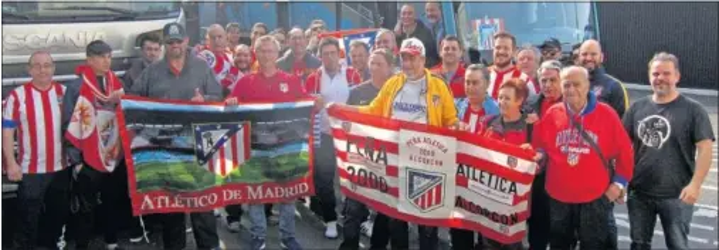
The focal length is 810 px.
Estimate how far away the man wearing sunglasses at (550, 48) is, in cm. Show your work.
Edge pixels: (550, 37), (550, 59)
Physical size ≈ 20.8 cm
Size in the image = 59 − 37 = 22 px
Distance from the camera = focal length × physical size ÷ size in the image = 810 × 20.8 ÷ 22 = 765.8 cm
